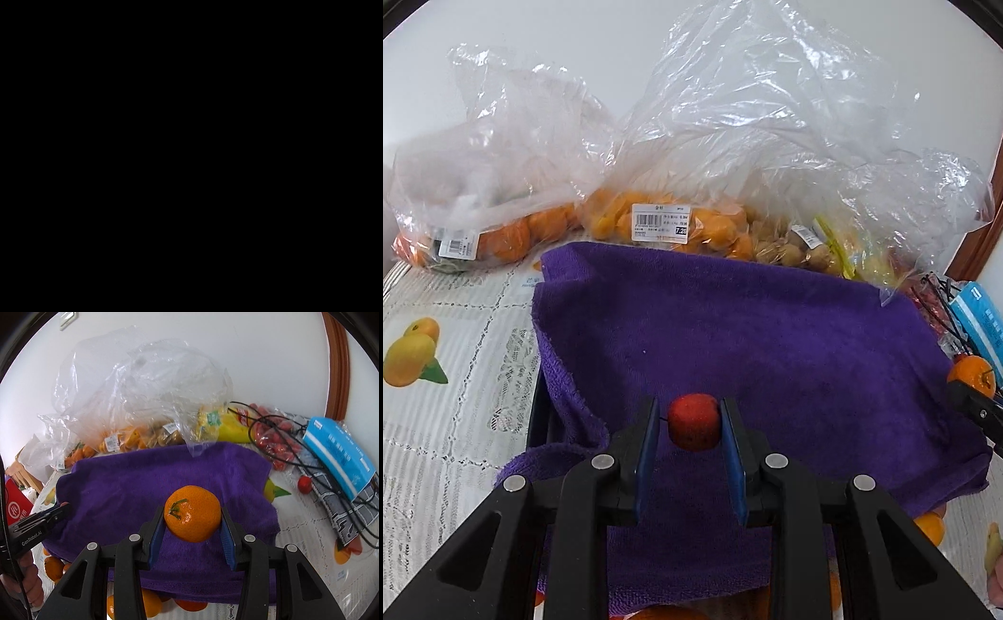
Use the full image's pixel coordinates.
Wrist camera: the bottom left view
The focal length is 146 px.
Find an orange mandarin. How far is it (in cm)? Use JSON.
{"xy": [193, 516], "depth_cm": 9.0}
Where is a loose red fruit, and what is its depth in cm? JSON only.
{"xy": [305, 484], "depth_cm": 16.7}
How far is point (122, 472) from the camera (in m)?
0.259
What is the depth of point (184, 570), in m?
0.129
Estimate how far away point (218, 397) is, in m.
0.184
